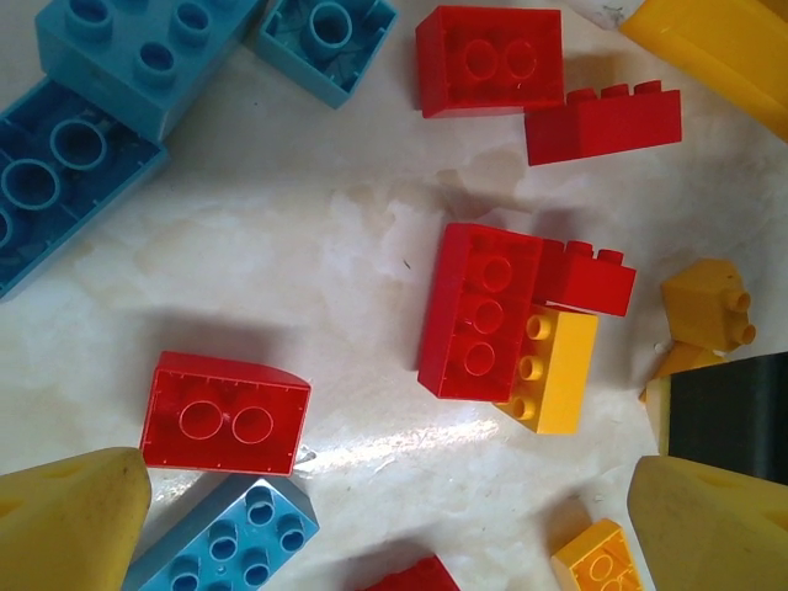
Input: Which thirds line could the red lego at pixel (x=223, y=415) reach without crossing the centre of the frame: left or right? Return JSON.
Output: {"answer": "left"}
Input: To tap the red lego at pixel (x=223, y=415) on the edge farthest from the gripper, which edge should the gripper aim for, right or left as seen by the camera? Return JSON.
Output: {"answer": "left"}
